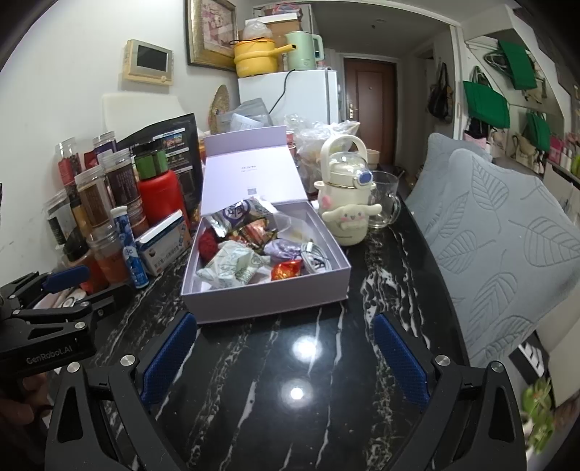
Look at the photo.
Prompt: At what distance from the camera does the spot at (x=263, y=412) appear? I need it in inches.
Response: 7.3 in

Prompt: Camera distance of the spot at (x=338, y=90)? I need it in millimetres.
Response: 886 mm

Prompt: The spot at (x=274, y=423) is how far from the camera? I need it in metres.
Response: 0.174 m

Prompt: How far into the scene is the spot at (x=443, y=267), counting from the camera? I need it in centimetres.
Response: 40.8 cm

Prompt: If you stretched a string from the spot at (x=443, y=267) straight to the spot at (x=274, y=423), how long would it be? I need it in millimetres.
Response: 454 mm

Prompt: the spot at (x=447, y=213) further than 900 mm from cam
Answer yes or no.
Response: No

